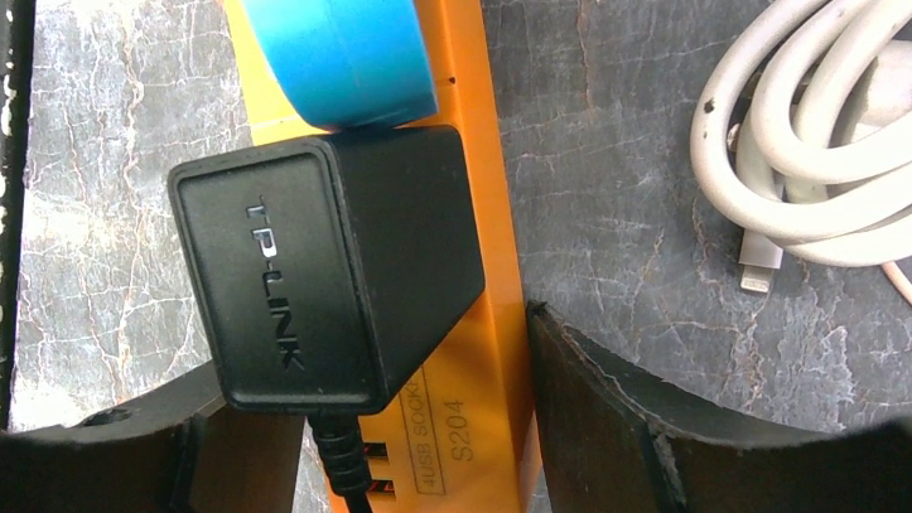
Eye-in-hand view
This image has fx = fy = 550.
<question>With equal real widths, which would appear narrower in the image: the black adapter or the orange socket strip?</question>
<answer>the orange socket strip</answer>
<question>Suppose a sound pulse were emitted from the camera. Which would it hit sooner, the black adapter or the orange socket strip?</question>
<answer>the black adapter</answer>
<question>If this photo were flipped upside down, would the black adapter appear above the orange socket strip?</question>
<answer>no</answer>
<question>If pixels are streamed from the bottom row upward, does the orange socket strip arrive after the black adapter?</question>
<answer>no</answer>
